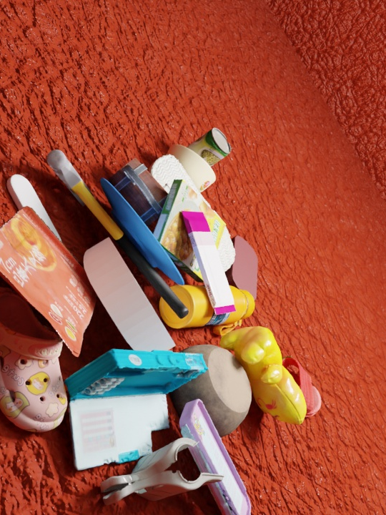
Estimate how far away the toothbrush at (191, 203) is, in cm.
128.3
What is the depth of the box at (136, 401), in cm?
92.3
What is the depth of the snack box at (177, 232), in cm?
122.5
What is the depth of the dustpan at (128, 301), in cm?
99.7
